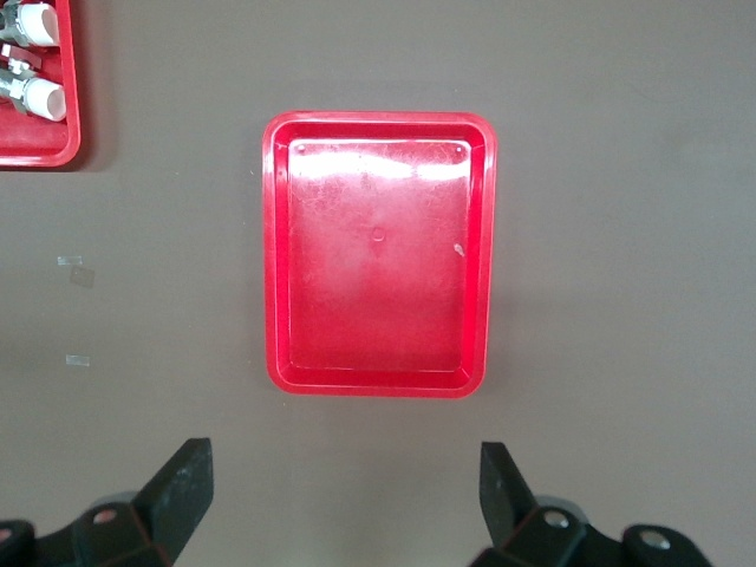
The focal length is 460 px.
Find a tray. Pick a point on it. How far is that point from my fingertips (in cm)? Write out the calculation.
Where the fingertips would meet: pixel (350, 451), depth: about 16.4 cm
Tray: pixel (375, 254), depth: about 56.3 cm
Ahead = object depth - fingertip depth = 56.3 - 16.4 = 39.9 cm
Right of the fingertips: about 0.3 cm
Down from the fingertips: about -9.8 cm
Total distance = sqrt(ahead^2 + right^2 + down^2) = sqrt(39.9^2 + 0.3^2 + (-9.8)^2) = 41.1 cm
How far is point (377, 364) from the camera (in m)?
0.584
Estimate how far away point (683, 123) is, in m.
0.529
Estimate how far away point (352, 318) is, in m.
0.576
